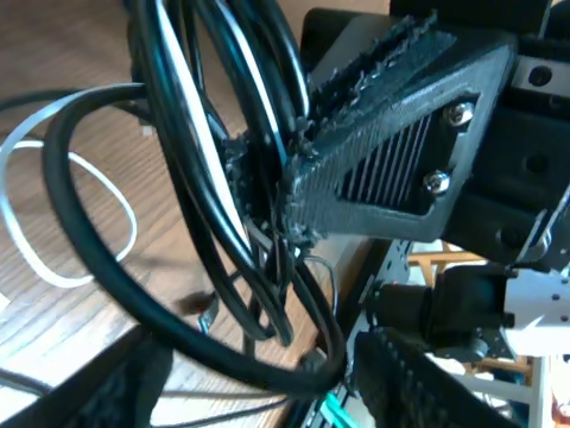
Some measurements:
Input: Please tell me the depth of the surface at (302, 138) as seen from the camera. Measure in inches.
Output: 3.2in
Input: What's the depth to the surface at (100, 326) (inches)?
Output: 9.2in
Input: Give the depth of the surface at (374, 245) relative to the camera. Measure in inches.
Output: 20.1in
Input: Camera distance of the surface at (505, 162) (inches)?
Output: 4.8in
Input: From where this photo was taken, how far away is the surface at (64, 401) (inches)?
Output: 2.2in
